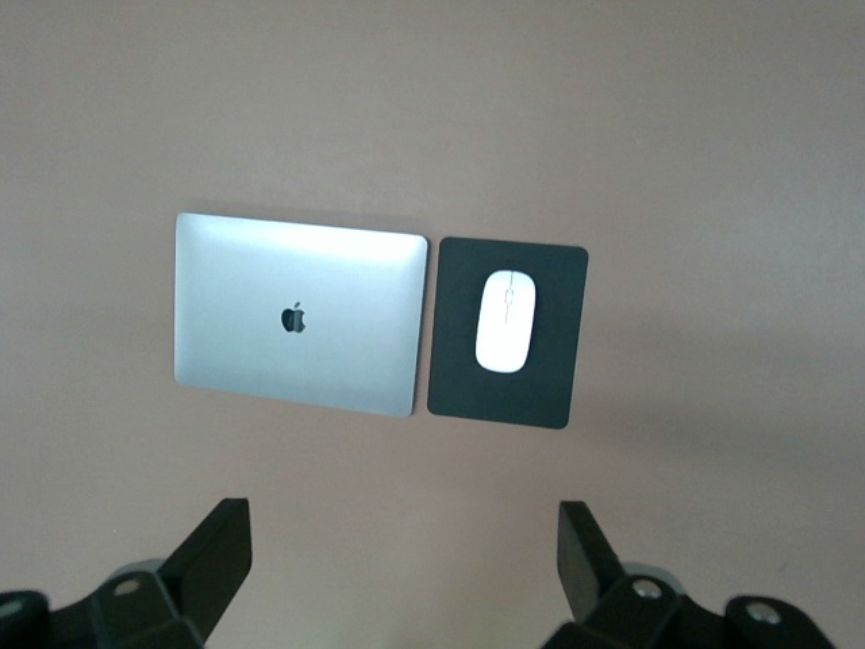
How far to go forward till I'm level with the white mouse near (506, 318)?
Close to 422 millimetres.
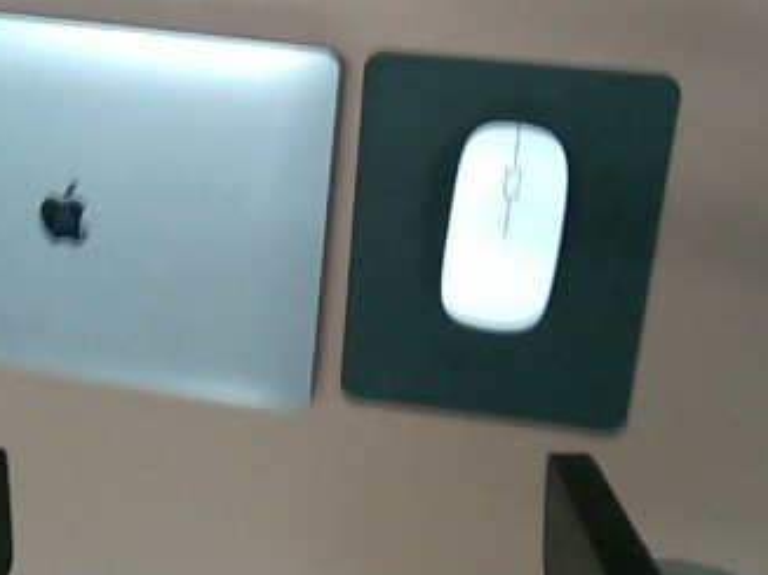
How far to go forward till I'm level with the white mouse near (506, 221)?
Close to 318 millimetres.
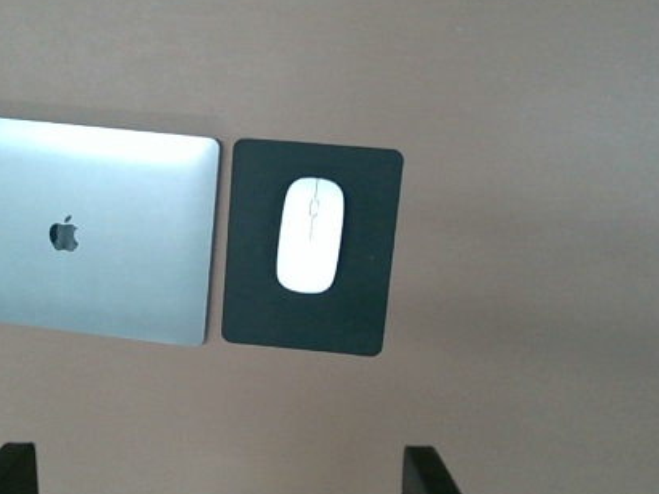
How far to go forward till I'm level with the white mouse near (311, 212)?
Close to 442 millimetres.
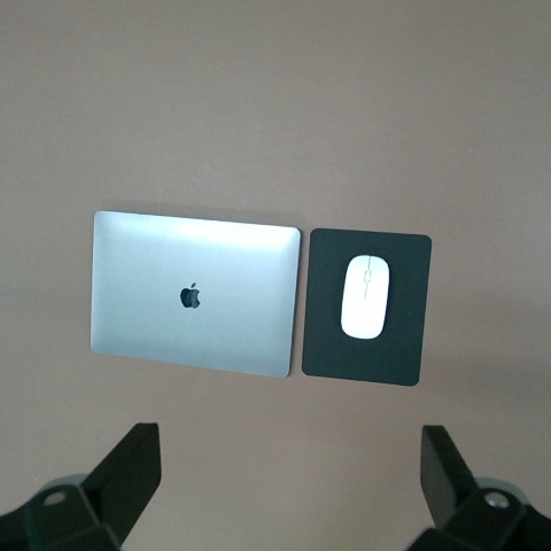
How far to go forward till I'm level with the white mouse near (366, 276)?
Close to 439 millimetres.
